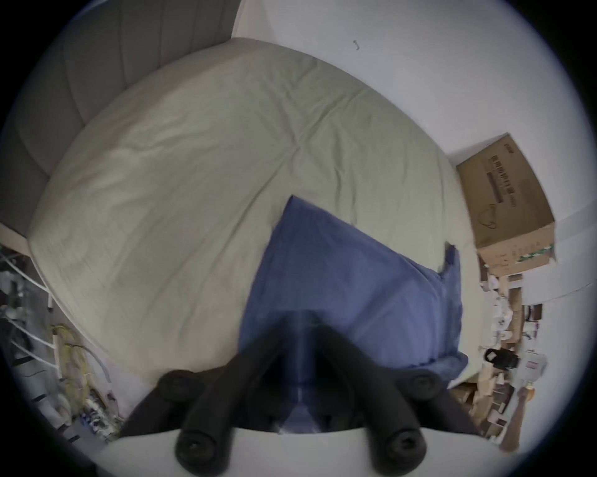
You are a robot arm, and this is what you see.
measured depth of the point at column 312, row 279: 23.4 centimetres
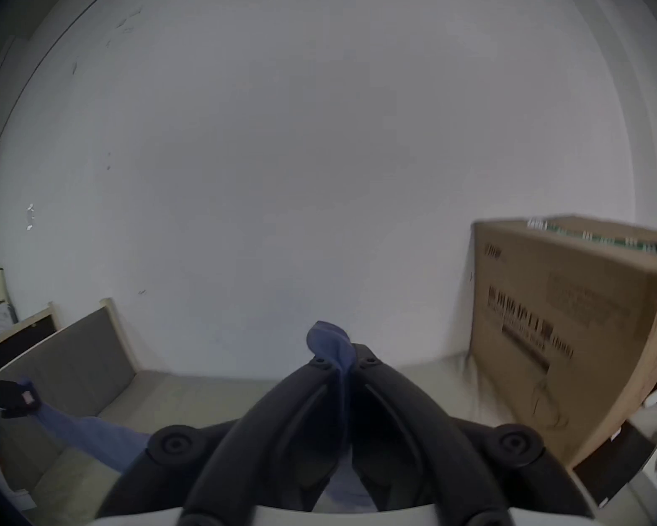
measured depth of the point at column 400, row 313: 74.8 centimetres
